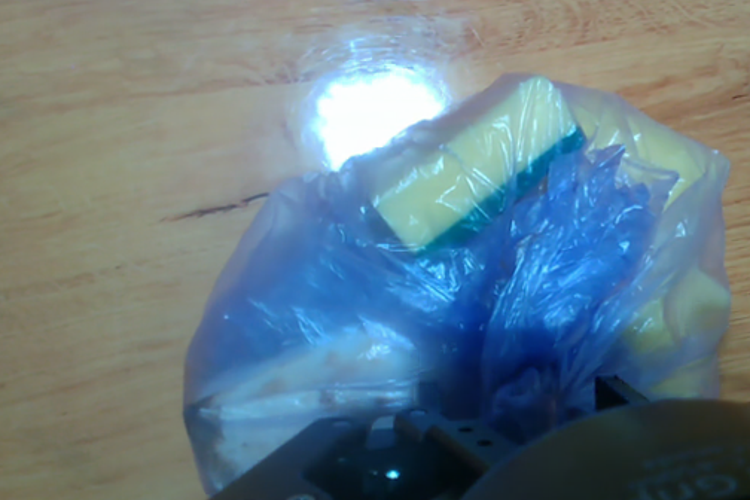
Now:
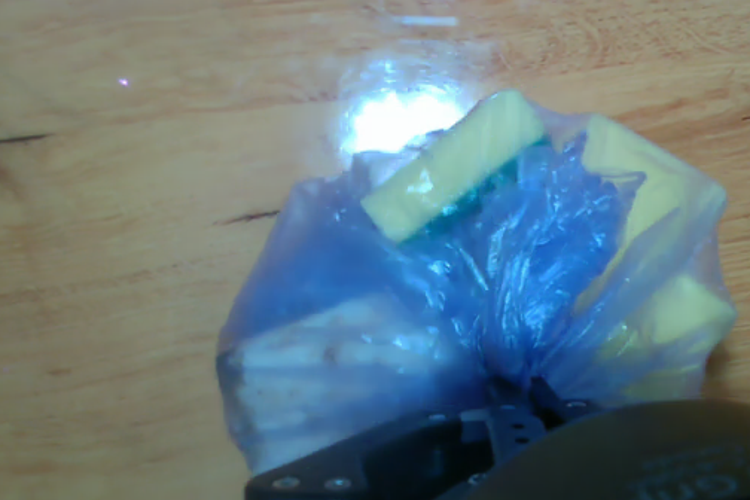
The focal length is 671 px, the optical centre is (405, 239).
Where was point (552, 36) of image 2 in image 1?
[529, 10]
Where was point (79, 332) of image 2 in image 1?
[15, 343]
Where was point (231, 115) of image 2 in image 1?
[180, 100]
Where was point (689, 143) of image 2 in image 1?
[677, 124]
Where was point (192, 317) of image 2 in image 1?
[141, 324]
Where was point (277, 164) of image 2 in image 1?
[232, 153]
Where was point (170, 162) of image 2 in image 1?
[112, 153]
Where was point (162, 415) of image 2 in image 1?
[110, 433]
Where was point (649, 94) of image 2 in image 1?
[634, 72]
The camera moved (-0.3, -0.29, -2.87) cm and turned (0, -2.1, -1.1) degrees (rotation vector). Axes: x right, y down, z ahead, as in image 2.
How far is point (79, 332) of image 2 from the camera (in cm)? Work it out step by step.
In image 1: (15, 343)
Lens distortion: small
Without the rotation = (15, 343) rotated by (0, 2.1, 1.1) degrees = (45, 334)
Disparity in x = 45 - 79 = -34 px
Pixels from centre = 45 - 405 = -360 px
Depth = (focal length * move right - pixels from centre * move ahead) / disparity = (671 * (-0.3) - (-360) * (-2.87)) / (-34) = (-201.3 - 1033.2) / (-34) = -1234.5 / (-34) = 36.3 cm
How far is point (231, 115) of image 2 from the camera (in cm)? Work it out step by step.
In image 1: (180, 100)
Lens distortion: small
Without the rotation = (180, 100) rotated by (0, 2.1, 1.1) degrees = (210, 98)
Disparity in x = 210 - 231 = -21 px
Pixels from centre = 210 - 405 = -195 px
Depth = (focal length * move right - pixels from centre * move ahead) / disparity = (671 * (-0.3) - (-195) * (-2.87)) / (-21) = (-201.3 - 559.65) / (-21) = -760.95 / (-21) = 36.2 cm
